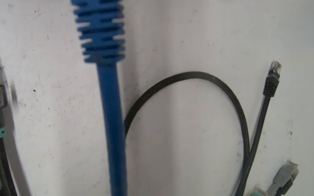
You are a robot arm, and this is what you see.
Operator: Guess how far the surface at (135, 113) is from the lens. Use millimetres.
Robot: 179 mm
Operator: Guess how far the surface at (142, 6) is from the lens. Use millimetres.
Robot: 183 mm
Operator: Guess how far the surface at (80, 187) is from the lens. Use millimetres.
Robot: 155 mm
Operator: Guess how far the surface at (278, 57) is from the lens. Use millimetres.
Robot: 319 mm
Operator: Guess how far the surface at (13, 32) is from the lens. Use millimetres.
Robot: 123 mm
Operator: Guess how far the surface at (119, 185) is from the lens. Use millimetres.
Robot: 71 mm
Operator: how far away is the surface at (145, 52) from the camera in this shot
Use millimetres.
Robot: 187 mm
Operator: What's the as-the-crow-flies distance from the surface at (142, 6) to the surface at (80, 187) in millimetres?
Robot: 149 mm
